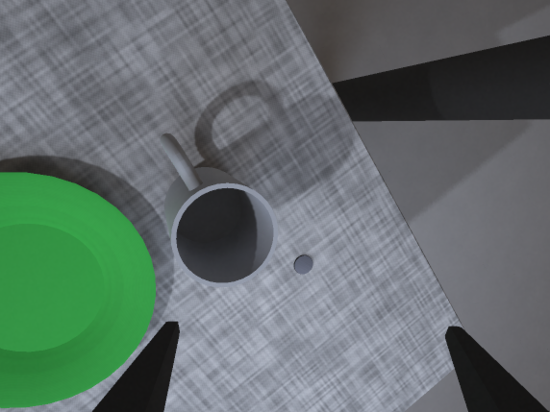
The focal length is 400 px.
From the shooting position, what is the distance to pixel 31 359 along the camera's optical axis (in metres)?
0.315

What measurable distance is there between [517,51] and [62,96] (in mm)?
460

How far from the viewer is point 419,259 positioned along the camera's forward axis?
1.374 feet

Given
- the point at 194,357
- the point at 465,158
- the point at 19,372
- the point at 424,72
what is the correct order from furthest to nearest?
the point at 465,158
the point at 424,72
the point at 194,357
the point at 19,372

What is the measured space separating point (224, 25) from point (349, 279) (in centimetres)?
25.7

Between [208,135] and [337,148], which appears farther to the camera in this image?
[337,148]

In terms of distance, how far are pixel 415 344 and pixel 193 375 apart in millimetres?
242

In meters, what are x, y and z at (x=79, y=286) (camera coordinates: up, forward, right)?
(-0.064, 0.317, -0.156)

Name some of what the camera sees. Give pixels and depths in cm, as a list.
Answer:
- mug (216, 223): 34.1 cm
- coin (303, 264): 37.6 cm
- plate (48, 289): 31.1 cm

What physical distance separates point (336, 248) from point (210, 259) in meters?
0.139

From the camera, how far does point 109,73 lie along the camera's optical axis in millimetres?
299

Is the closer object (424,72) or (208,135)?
(208,135)

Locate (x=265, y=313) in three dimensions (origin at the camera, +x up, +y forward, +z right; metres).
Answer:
(-0.102, 0.377, -0.009)

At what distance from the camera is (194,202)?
13.07 inches

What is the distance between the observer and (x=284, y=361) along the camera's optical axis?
15.47 inches

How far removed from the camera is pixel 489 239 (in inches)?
52.56

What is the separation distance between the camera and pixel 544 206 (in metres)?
1.380

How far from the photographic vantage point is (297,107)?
1.139 ft
